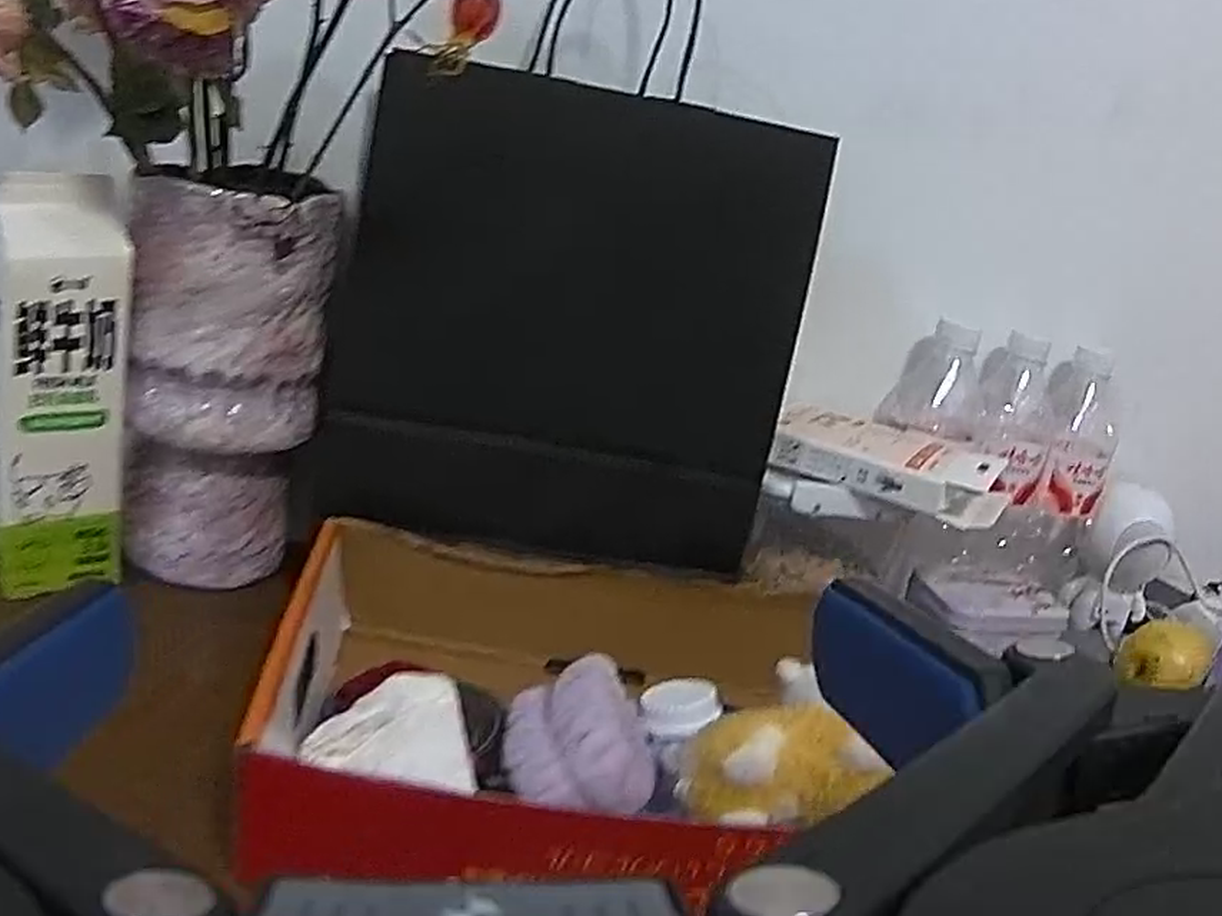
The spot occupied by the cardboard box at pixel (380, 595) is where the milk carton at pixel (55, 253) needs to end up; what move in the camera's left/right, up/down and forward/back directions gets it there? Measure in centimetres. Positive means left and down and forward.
[-16.5, +18.9, +6.3]

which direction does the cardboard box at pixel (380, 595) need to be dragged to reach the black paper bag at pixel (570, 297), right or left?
right

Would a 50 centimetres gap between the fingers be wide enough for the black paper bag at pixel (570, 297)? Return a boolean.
true

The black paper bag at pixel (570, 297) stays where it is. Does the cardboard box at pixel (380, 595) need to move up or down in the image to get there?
up

